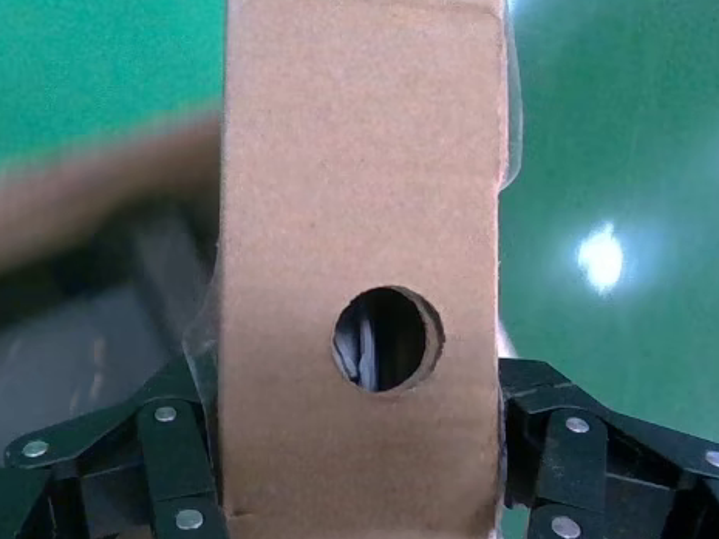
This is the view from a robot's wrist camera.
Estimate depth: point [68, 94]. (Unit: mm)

537mm

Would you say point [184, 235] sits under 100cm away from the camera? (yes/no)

yes

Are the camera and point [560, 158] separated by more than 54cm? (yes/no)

yes

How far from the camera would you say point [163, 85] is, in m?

0.566m

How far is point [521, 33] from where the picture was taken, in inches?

28.1in

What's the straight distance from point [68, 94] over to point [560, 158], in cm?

48.0cm

